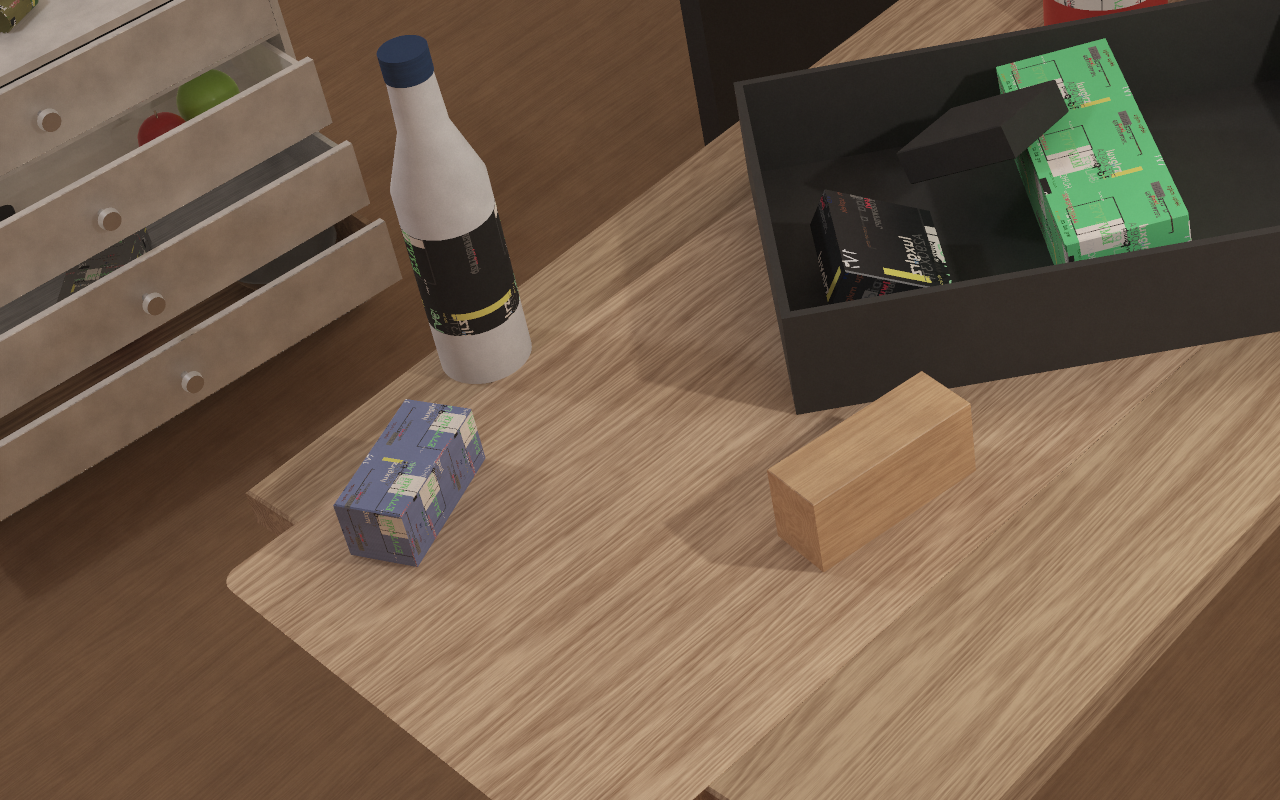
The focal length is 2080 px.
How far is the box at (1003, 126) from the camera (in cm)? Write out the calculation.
True size ≈ 10.9 cm
Edges: (898, 156), (1067, 109)
Size in pixels = √((1067 - 898)² + (156 - 109)²) = 175 px
Distance = focal length × true size / size in pixels = 2080 × 10.9 / 175 = 129.6 cm
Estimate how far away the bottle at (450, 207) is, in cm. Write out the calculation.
True size ≈ 5.9 cm
Edges: (399, 221), (493, 196)
Size in pixels = √((493 - 399)² + (221 - 196)²) = 97 px
Distance = focal length × true size / size in pixels = 2080 × 5.9 / 97 = 126.5 cm
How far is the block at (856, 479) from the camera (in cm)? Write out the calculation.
True size ≈ 12.9 cm
Edges: (777, 532), (970, 404)
Size in pixels = √((970 - 777)² + (532 - 404)²) = 232 px
Distance = focal length × true size / size in pixels = 2080 × 12.9 / 232 = 115.7 cm
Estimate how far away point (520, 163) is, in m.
3.088
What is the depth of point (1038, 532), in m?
1.151
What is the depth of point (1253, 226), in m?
1.315
